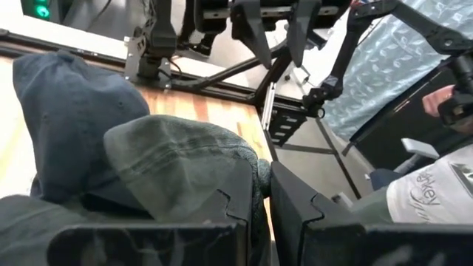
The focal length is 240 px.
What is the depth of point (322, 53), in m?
3.15
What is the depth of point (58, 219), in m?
0.16
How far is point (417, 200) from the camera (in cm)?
88.3
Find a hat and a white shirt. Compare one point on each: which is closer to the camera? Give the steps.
Hat: pixel (77, 98), depth ≈ 22.4 cm
White shirt: pixel (429, 196), depth ≈ 85.7 cm
Depths: 22.4 < 85.7
Closer to the camera: hat
